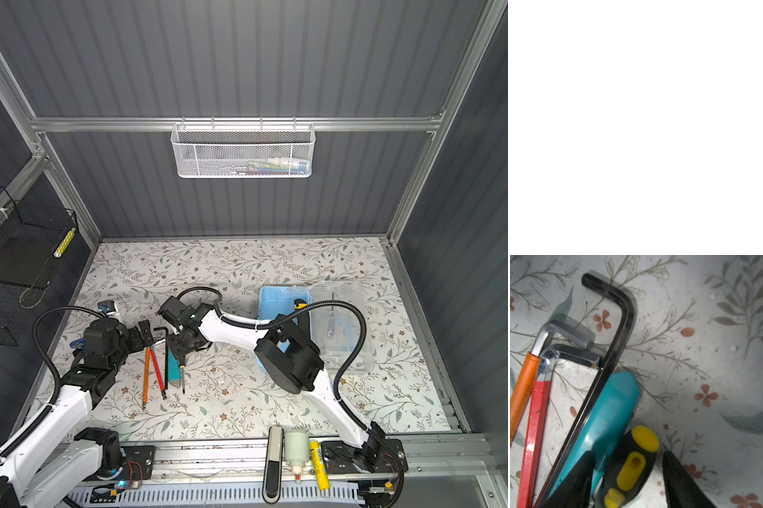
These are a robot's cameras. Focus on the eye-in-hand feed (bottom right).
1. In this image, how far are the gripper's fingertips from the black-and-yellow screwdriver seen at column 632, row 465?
approximately 0.016 metres
